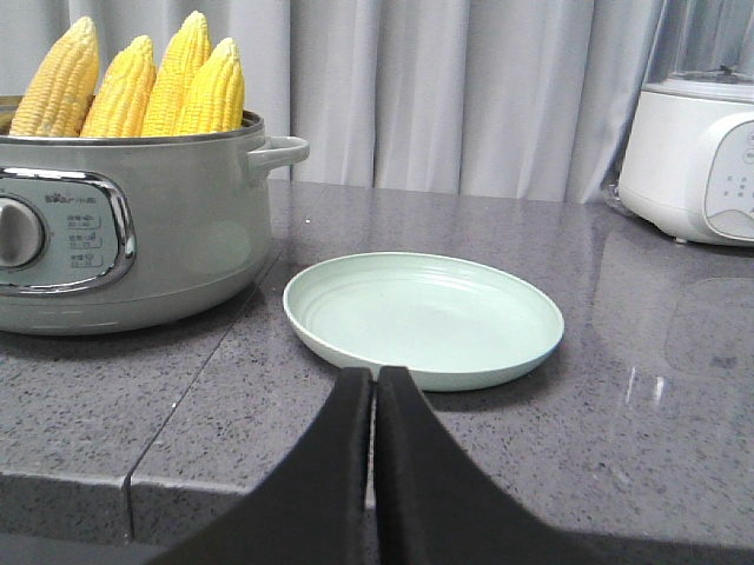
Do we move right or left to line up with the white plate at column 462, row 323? Right, judging by the image.
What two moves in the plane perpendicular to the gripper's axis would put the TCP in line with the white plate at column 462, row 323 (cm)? Move the gripper 6.7 cm right and 12.5 cm down.
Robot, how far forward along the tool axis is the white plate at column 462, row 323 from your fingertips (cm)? About 28.5 cm along the axis.
